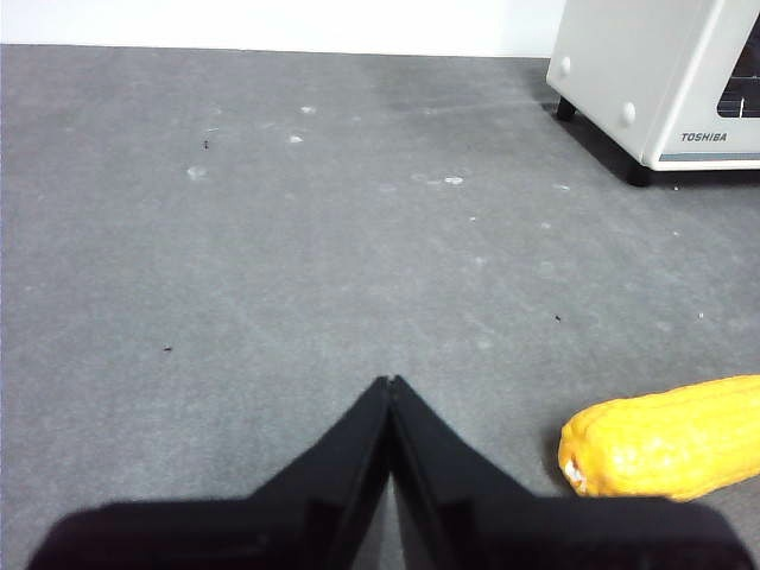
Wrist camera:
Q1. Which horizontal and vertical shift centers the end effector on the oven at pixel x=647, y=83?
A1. 20.1 cm right; 7.1 cm up

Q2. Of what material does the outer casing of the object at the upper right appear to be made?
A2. Painted metal

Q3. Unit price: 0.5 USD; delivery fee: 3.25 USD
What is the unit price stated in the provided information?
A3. The stated unit price is 0.5 USD.

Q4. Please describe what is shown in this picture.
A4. A dark gripper is positioned above a worn grey surface, with a yellow object resembling an ear of corn at the lower right and part of a white Toshiba appliance at the upper right.

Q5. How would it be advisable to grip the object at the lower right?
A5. Gently, across its narrower width

